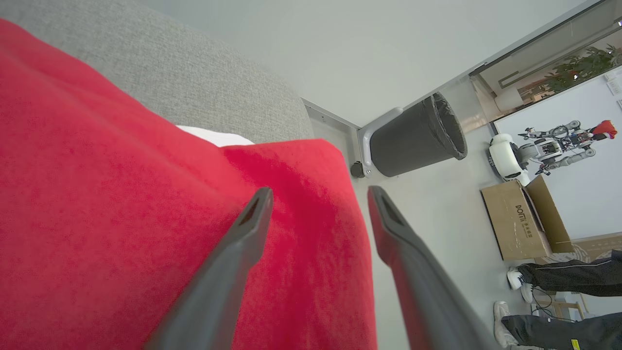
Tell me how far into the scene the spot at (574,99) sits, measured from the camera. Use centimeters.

262.5 cm

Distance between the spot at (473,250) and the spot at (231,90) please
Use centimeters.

179.5 cm

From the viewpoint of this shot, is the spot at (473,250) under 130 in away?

yes

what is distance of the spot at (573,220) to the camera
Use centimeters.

222.9 cm

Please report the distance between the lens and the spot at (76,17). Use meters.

0.155 m

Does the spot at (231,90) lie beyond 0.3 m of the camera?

no

